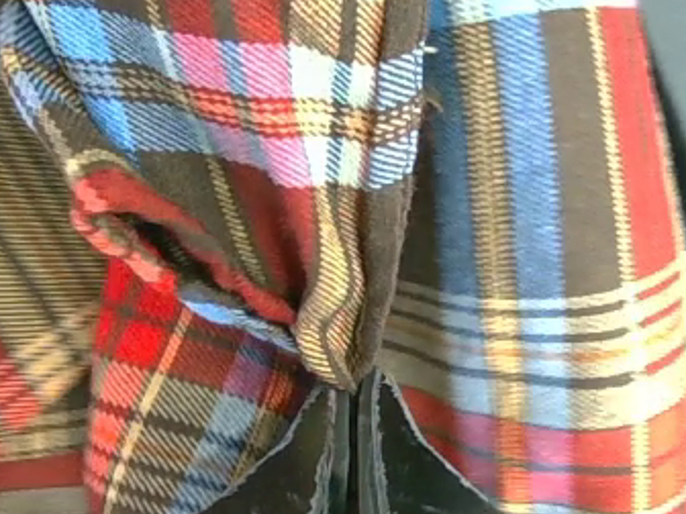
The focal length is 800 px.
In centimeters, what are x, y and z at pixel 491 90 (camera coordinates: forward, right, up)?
(12.4, 2.3, 2.6)

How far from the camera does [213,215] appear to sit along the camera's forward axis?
12.8 centimetres

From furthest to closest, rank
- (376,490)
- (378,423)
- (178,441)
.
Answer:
(178,441), (378,423), (376,490)

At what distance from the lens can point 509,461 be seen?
13.7cm

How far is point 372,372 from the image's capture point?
0.135 meters

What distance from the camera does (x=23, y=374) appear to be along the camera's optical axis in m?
0.154

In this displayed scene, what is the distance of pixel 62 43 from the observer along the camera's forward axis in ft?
0.399

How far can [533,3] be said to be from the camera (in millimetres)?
121

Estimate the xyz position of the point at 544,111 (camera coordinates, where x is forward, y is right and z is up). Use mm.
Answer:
(123, 31, 22)

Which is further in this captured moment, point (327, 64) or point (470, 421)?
point (470, 421)

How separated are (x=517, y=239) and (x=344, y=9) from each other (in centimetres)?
4.5

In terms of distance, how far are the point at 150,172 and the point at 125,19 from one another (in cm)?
2.3

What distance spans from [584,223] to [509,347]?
0.024 m

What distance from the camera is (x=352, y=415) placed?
11.9 centimetres

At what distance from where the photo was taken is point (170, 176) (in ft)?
0.416

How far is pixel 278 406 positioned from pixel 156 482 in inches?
0.98

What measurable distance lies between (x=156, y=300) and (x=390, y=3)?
0.063m

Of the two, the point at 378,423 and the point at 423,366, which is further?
the point at 423,366

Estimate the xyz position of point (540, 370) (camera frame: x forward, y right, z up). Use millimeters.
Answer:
(132, 33, -19)

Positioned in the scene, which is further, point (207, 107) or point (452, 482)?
point (207, 107)

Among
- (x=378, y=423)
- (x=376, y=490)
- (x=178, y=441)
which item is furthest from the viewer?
(x=178, y=441)

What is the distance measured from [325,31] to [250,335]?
0.169 ft

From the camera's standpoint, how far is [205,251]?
129 mm
